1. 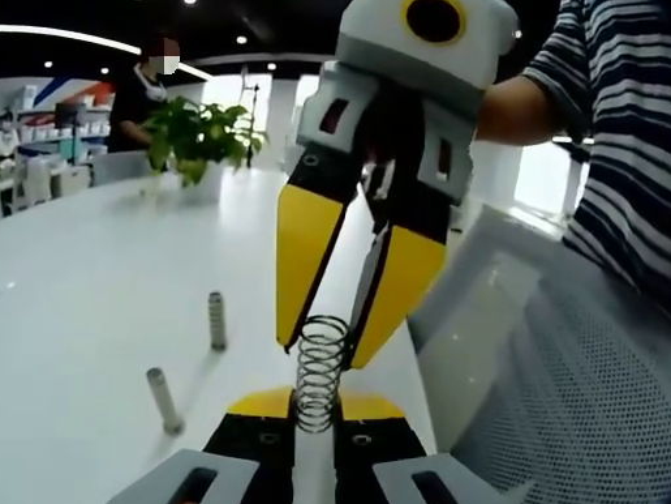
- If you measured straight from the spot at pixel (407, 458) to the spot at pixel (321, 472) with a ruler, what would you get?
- 12.2cm.
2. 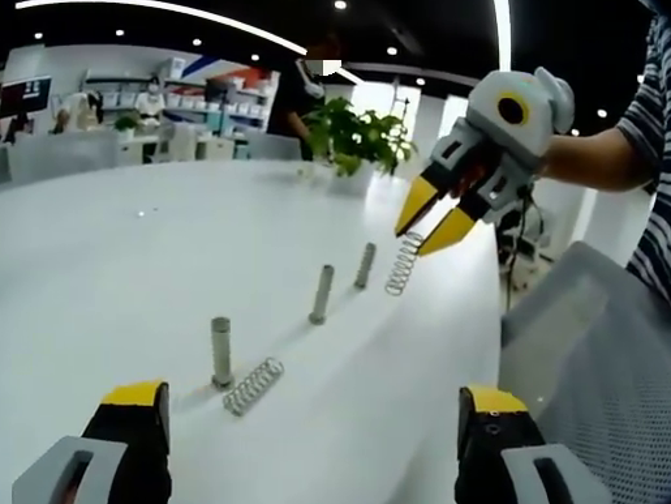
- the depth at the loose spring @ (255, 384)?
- 17.4cm.
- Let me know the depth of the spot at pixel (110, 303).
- 19.8cm.
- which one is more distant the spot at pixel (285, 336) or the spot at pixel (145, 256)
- The spot at pixel (145, 256).
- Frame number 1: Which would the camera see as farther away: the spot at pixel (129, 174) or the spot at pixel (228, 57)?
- The spot at pixel (228, 57).
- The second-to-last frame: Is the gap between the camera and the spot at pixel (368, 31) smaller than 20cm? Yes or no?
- Yes.
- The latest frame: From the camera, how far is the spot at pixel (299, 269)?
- 35.3cm.
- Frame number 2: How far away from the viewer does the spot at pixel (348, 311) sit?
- 29.1cm.
